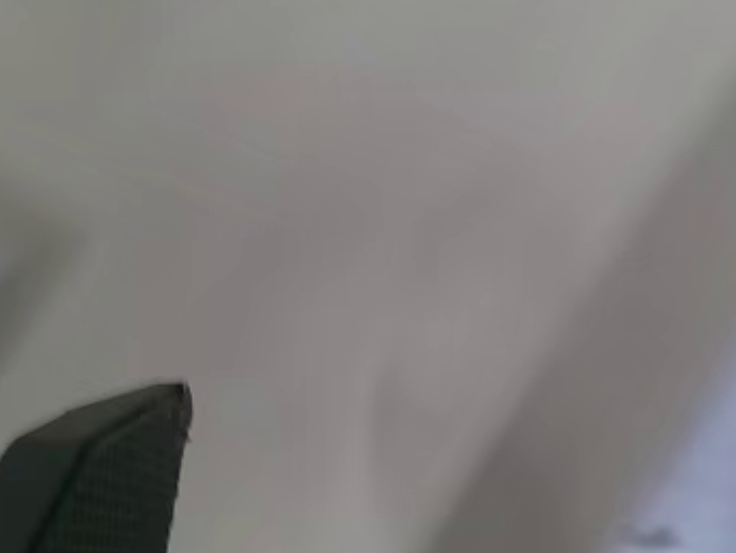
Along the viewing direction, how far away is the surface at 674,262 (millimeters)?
Around 145 millimeters.
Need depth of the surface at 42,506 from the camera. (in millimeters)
Around 66 millimeters.
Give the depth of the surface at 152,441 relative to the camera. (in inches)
Around 3.4 inches.
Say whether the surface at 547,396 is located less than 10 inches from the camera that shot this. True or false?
True.
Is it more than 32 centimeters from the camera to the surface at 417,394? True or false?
False.
